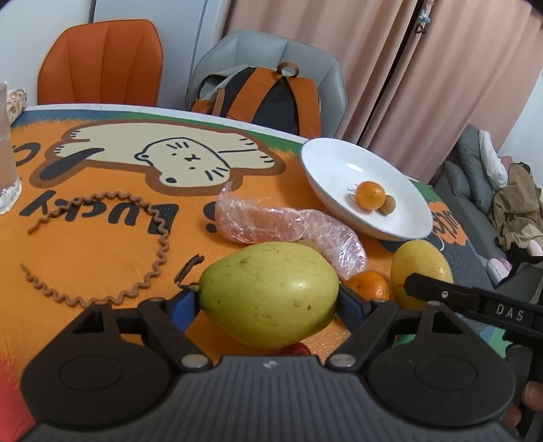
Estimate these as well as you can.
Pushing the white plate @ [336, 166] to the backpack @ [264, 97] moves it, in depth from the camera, farther
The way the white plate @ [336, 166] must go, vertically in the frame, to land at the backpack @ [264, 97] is up.
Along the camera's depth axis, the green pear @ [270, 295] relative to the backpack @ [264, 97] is closer.
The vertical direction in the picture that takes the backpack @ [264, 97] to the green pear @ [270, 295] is down.
